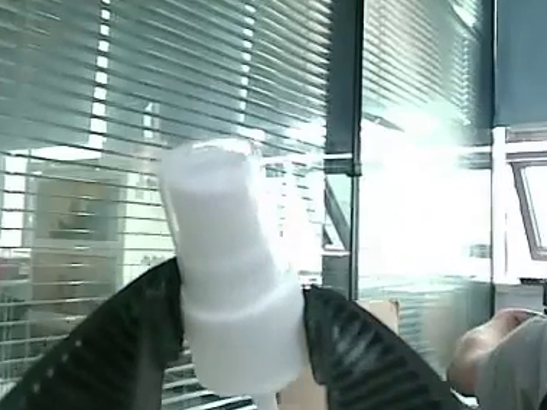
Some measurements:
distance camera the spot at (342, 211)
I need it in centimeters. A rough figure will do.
Roughly 122 centimetres.
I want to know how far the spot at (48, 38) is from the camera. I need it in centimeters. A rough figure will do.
Roughly 76 centimetres.
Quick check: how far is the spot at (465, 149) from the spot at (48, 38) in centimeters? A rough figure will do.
Roughly 115 centimetres.
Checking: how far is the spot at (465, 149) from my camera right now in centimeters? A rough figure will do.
Roughly 163 centimetres.
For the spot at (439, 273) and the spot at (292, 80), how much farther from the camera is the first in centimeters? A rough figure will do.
Roughly 42 centimetres.
